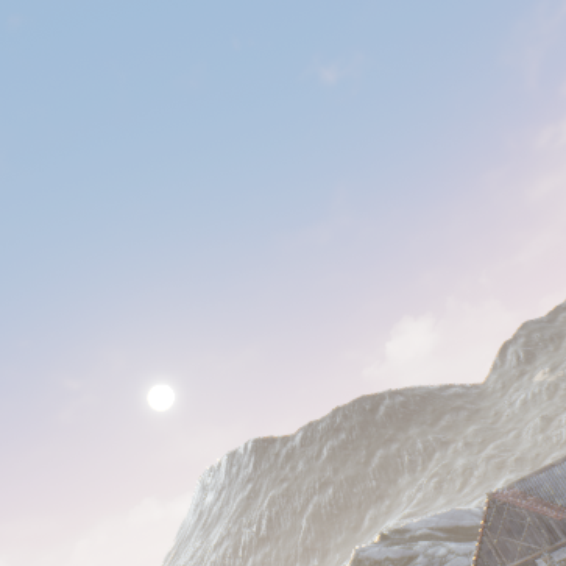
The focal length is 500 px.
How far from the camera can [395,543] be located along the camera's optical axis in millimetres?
41659

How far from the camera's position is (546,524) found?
867 inches

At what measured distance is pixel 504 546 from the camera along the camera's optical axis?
22499 millimetres

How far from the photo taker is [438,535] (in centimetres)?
4090

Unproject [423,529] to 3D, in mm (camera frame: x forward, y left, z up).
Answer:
(41813, -11865, -21125)

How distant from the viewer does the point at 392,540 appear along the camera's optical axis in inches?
1658

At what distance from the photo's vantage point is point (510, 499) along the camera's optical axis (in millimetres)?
22592

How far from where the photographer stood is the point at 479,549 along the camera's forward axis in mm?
22785

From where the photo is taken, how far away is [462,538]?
132 ft

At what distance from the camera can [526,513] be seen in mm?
22473
